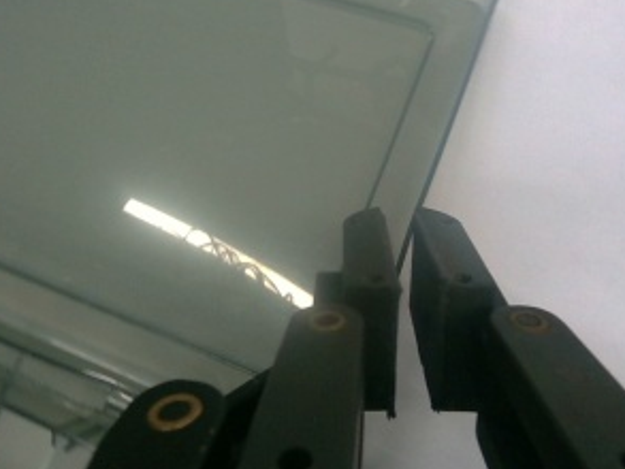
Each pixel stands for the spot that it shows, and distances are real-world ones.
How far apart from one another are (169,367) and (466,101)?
11.0 centimetres

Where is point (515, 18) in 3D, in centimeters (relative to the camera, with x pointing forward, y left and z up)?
(13.0, -6.0, 6.4)

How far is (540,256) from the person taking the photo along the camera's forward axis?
0.398 feet

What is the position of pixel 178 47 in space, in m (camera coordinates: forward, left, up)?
(0.145, 0.041, 0.057)

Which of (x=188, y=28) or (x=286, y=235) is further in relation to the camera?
(x=188, y=28)

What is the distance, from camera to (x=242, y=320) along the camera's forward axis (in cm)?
12.4

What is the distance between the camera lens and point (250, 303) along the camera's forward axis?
0.406ft

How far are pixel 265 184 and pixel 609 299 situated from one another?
97 millimetres

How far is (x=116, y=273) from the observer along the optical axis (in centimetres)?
13.6

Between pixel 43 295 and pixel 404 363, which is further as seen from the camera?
pixel 43 295

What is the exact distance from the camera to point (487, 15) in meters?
0.131

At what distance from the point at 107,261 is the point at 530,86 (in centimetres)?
13.1

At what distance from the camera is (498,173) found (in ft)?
0.414

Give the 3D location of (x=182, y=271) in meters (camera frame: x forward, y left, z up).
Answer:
(0.131, 0.035, -0.010)

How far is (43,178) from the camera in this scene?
148 millimetres

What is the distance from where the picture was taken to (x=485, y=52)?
5.13 inches

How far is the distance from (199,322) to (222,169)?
43 millimetres

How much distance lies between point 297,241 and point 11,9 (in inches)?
5.12

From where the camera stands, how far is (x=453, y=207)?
128 mm
